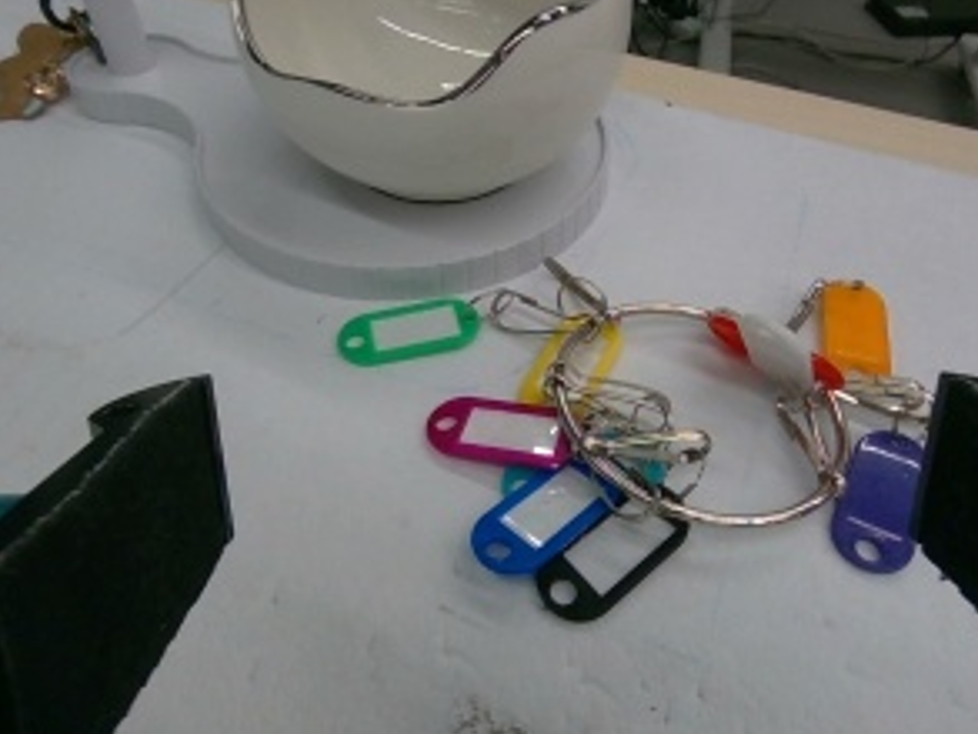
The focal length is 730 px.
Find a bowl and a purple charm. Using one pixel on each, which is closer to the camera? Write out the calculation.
Bowl: at (435, 65), depth ≈ 29.2 cm
Purple charm: at (872, 525), depth ≈ 19.6 cm
Comparison: 19.6 < 29.2
Closer: purple charm
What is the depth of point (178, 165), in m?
0.31
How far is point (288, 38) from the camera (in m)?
0.25
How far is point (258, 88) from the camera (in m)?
0.23
